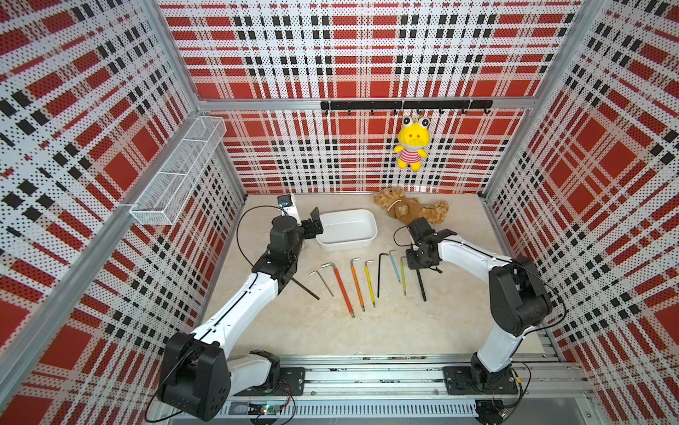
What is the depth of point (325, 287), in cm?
94.2
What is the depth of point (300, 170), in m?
1.20
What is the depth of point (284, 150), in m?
1.10
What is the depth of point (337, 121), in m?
1.00
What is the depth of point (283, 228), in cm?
59.7
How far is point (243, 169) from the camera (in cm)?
117.6
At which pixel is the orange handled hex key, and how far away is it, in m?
(357, 284), 0.944 m
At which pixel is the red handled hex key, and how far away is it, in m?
(338, 278), 0.959 m
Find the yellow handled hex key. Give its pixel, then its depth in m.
(369, 279), 0.959 m
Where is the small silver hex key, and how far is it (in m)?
(315, 271), 0.977 m
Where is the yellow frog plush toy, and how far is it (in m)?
(413, 135), 0.930 m
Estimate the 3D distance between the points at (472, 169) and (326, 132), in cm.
68.0
